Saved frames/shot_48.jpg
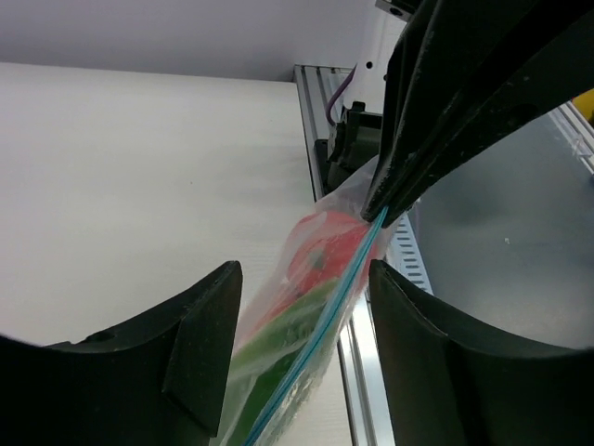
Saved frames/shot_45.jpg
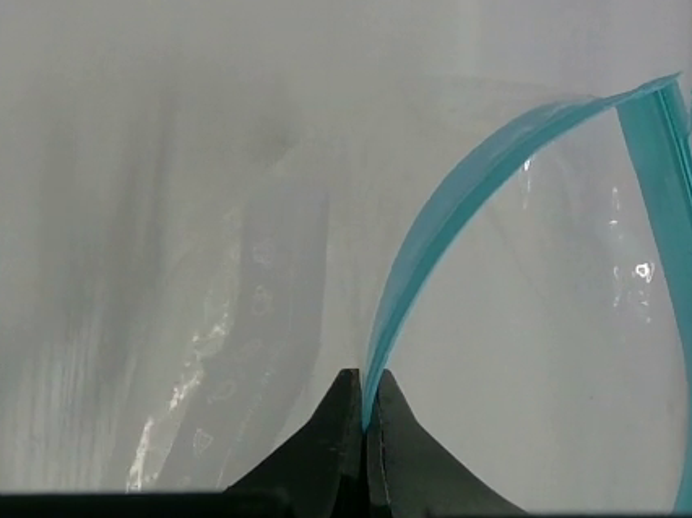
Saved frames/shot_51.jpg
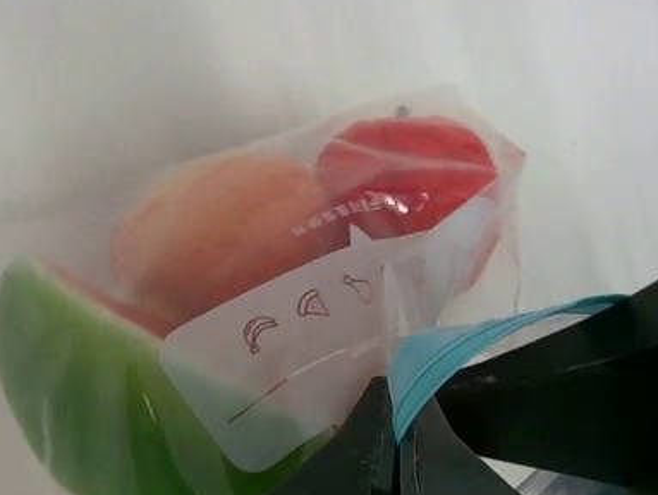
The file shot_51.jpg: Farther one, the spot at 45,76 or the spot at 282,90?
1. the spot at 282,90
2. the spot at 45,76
1. the spot at 282,90
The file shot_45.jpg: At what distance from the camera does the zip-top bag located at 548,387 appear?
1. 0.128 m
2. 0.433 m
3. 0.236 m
2. 0.433 m
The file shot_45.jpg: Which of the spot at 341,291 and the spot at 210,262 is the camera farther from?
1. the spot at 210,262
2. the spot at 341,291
2. the spot at 341,291
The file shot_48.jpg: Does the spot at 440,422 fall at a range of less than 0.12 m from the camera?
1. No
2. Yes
2. Yes
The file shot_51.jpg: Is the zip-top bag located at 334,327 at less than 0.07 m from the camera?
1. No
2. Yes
1. No
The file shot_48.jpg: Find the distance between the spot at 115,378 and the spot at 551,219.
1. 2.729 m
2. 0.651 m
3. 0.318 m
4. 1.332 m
2. 0.651 m
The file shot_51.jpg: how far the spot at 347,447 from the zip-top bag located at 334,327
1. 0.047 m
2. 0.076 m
2. 0.076 m
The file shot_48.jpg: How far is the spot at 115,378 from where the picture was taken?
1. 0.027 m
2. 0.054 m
2. 0.054 m
